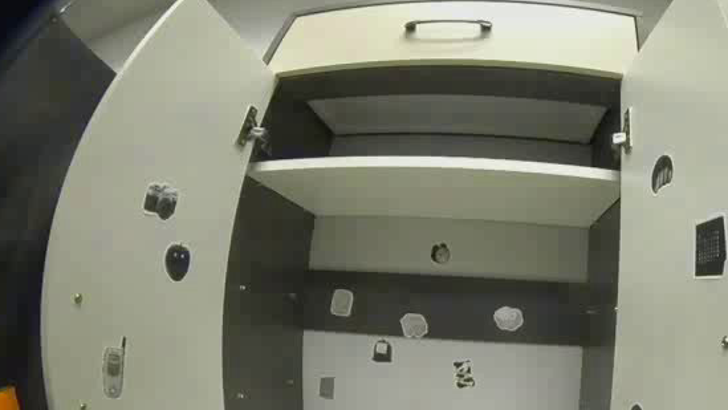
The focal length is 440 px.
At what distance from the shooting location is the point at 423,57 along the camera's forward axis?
1.908 feet

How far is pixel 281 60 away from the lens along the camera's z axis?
64.6cm

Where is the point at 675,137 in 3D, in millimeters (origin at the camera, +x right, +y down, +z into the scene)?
(253, -85, 289)

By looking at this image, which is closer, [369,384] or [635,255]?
[635,255]

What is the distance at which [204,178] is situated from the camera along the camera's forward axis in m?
0.49

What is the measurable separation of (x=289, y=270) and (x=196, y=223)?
0.28 m

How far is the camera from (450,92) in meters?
0.65

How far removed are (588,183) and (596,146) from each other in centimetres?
23.6

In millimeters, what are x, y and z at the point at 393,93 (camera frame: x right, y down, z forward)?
(33, -208, 682)

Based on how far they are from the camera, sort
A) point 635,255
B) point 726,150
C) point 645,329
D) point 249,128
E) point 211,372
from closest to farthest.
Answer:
point 726,150
point 645,329
point 635,255
point 211,372
point 249,128

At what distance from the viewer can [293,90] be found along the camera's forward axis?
0.68m

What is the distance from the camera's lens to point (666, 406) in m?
0.21

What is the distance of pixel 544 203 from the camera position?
23.39 inches

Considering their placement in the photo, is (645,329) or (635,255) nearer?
(645,329)

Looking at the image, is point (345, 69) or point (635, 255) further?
point (345, 69)

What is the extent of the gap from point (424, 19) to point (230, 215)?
42.5 cm

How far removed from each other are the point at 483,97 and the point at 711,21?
0.42m

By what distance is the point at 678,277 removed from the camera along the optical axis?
24.3cm

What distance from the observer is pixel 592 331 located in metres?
0.53

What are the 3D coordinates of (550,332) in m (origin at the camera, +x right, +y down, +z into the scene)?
(0.313, 0.243, 0.628)

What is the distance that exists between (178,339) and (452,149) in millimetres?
599

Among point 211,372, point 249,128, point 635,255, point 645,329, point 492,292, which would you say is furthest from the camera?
point 492,292

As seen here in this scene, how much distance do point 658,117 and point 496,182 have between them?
0.24m
